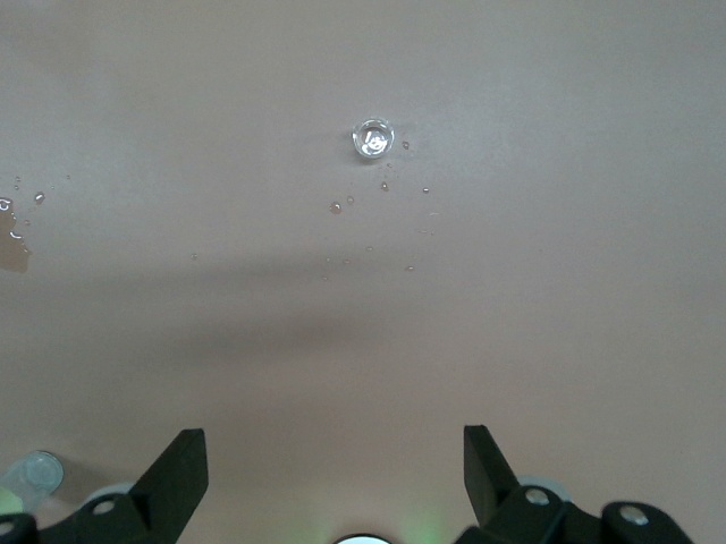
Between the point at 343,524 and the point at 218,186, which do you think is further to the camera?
the point at 343,524

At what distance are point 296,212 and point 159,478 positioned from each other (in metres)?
0.522

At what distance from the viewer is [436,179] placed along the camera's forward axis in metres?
0.607

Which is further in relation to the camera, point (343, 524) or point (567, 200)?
point (343, 524)

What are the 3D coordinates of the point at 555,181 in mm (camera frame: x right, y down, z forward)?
(262, -127, 604)

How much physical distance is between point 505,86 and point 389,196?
0.692 ft

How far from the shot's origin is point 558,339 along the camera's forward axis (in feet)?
2.125

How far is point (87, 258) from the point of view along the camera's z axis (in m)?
0.638

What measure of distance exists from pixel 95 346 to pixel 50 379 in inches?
3.77

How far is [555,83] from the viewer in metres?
0.579

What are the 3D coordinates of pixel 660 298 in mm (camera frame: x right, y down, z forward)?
(430, 36, 633)

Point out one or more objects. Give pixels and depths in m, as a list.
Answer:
- cup [371,138]: 0.598 m

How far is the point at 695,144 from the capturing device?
0.590 m

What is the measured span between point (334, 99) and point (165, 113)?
0.764 feet

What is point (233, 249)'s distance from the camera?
2.069 ft

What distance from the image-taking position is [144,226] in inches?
24.69

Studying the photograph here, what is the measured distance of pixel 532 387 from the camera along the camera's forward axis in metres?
0.663

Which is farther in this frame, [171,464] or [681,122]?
[681,122]
